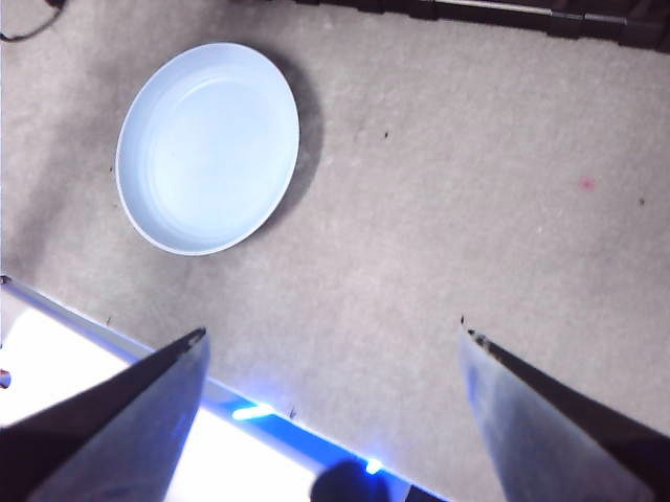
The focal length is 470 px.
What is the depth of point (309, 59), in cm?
43.7
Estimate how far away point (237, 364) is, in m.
0.42
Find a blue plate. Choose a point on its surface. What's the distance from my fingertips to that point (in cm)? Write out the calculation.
Where the fingertips would meet: at (342, 340), depth ≈ 13.4 cm
Blue plate: at (207, 146), depth ≈ 45.9 cm
Forward = object depth − fingertip depth = 45.9 − 13.4 = 32.5 cm
Right of the fingertips ≈ -13.1 cm
Down from the fingertips ≈ -12.6 cm
Total distance = √(forward² + right² + down²) = √(32.5² + (-13.1)² + (-12.6)²) = 37.2 cm
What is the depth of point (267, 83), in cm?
43.1
